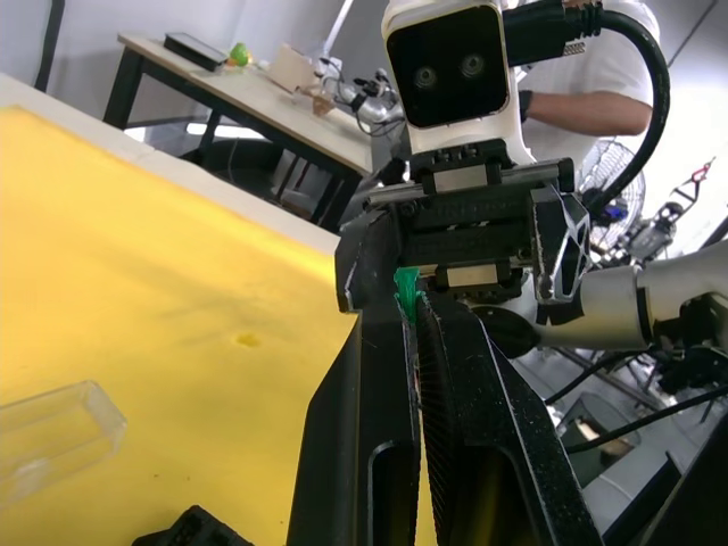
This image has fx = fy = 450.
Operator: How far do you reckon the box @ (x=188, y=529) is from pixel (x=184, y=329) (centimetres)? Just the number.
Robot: 16.4
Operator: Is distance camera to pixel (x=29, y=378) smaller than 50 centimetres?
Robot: yes
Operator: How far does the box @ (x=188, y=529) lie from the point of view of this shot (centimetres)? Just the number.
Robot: 18.6
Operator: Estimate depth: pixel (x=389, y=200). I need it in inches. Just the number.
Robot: 7.1
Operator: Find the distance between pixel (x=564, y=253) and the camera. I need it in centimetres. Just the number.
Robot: 13.4
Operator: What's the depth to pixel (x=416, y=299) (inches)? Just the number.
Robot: 3.8
